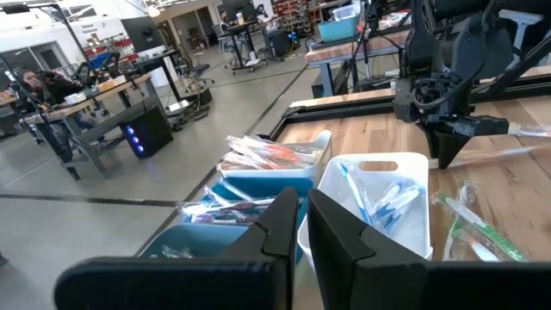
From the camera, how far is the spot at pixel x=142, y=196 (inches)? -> Along the camera's viewing axis, the spot at pixel x=142, y=196 is 102.7 inches out.
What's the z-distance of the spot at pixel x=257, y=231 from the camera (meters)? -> The spot at pixel x=257, y=231 has a depth from the camera of 0.070 meters.
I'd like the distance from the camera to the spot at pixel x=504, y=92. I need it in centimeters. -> The distance from the camera to the spot at pixel x=504, y=92 is 61.0 centimeters.
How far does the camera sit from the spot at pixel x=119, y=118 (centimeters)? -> The spot at pixel x=119, y=118 has a depth from the camera of 330.2 centimeters.
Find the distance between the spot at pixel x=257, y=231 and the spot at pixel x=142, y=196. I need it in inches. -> The segment joining the spot at pixel x=257, y=231 and the spot at pixel x=142, y=196 has a length of 112.4 inches.
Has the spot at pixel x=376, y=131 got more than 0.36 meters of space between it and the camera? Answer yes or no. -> Yes.
